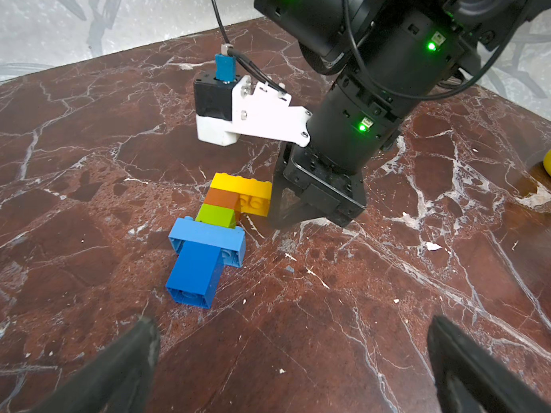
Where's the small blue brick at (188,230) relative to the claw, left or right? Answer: left
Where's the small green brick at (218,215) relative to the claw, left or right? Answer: left
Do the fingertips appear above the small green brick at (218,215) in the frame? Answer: no
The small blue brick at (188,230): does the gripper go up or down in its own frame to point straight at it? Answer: down
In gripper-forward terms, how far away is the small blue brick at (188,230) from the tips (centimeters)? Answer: 13.1 cm
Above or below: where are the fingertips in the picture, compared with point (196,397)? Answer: above
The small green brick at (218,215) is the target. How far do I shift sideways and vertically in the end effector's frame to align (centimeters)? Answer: left 7.0 cm; down 5.6 cm
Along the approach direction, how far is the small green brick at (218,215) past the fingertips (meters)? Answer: 0.149 m
